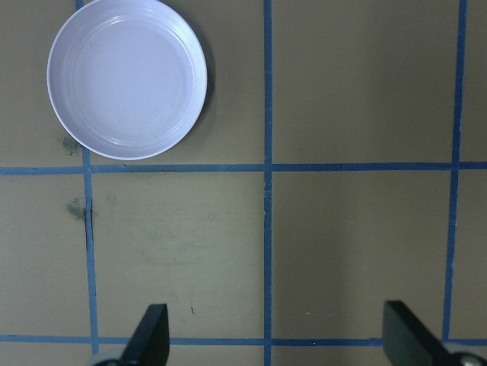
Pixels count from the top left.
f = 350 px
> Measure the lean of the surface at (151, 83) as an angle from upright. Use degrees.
90
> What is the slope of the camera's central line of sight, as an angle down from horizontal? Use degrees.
84
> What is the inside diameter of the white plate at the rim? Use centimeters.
19
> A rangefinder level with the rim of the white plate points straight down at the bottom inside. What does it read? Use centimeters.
2
